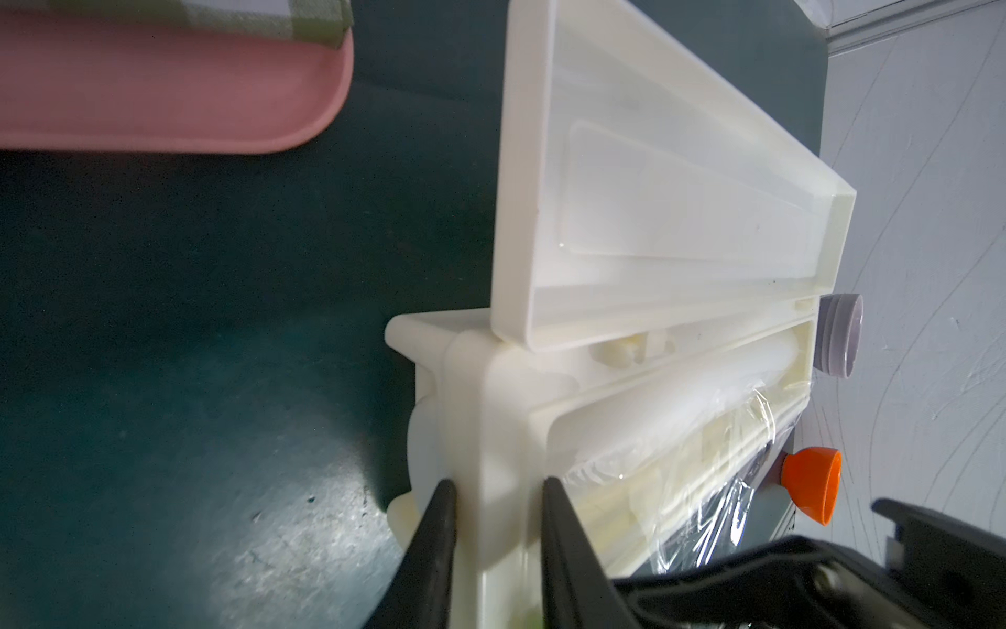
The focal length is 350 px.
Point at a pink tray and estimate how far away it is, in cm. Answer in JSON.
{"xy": [102, 86], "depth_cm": 8.5}
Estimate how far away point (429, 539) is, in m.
0.066
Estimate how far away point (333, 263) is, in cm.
12.8
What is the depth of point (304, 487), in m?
0.130
